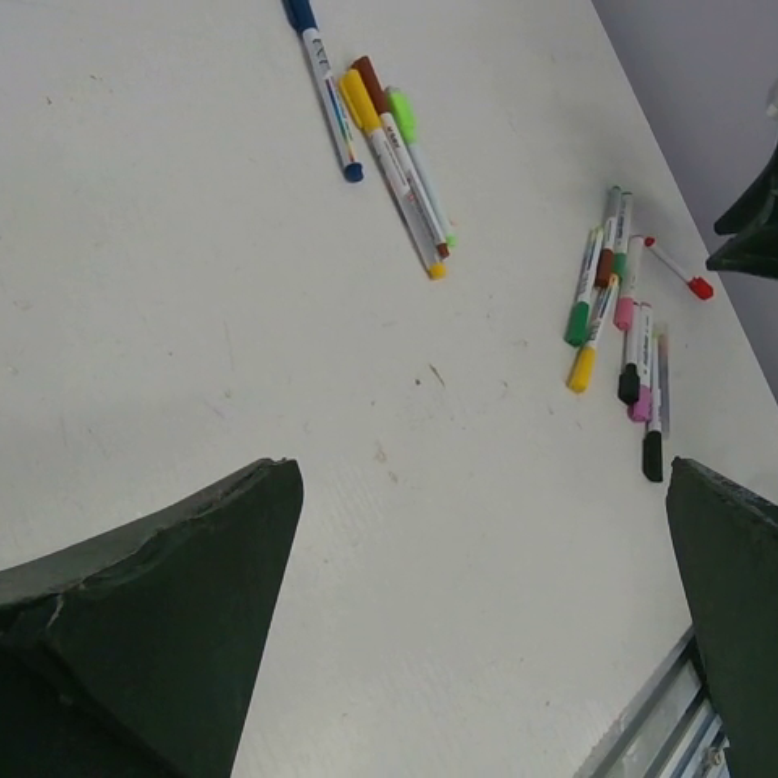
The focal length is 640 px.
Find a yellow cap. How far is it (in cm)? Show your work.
Position in the image: (354, 89)
Opposite edges: (345, 73), (372, 132)
Size in the image = sqrt((372 - 345)^2 + (132 - 73)^2) = 65 px
Actual size: about 4.0 cm
Distance = focal length * actual size / size in the image = 640 * 4.0 / 65 = 39.4 cm
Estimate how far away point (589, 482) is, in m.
0.436
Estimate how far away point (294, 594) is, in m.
0.270
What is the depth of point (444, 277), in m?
0.403
